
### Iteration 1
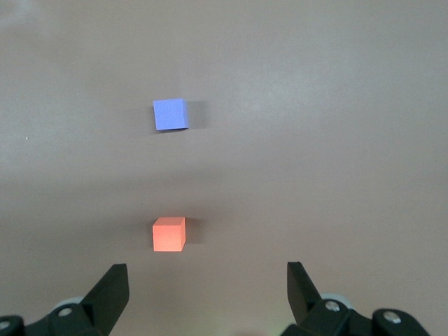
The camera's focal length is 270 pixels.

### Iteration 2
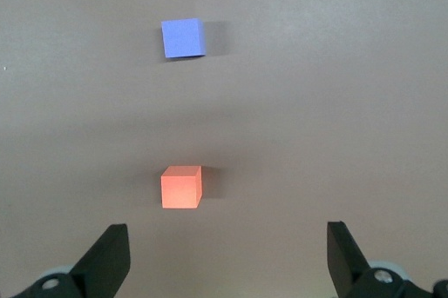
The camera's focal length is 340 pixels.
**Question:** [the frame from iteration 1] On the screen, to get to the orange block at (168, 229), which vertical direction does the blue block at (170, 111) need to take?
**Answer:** down

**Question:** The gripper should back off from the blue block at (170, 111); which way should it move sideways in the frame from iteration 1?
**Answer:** right

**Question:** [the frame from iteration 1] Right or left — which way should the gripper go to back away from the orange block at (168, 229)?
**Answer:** right

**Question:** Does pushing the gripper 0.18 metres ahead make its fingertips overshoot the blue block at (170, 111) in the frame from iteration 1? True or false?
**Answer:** false

